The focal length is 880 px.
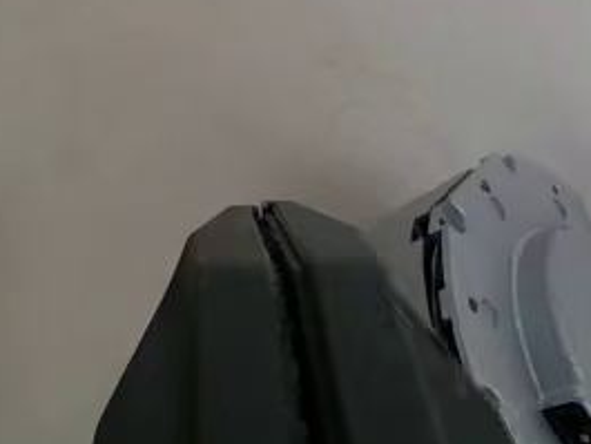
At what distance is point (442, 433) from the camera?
0.065 metres

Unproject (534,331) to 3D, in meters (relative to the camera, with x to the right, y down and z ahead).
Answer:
(0.040, 0.018, 0.158)

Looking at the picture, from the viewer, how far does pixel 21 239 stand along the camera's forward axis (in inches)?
5.02

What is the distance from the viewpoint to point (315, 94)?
0.671 ft

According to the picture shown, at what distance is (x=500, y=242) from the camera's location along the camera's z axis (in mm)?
171

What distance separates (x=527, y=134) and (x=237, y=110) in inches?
5.10

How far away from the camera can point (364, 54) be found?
23.2 cm

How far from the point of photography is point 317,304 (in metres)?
0.072

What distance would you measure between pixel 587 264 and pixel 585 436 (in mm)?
38

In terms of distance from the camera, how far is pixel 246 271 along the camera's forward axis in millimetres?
76

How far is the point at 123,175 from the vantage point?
0.149 metres

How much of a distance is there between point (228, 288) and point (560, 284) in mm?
106

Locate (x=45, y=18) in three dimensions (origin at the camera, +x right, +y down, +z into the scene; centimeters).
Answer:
(-4.5, -3.7, 15.3)

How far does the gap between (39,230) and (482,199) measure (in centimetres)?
8.7

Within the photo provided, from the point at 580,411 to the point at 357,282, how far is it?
0.292 feet

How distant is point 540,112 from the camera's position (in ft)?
0.976

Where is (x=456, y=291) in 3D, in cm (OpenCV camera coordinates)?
(2.6, 1.1, 15.2)

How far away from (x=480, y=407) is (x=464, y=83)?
0.684 ft
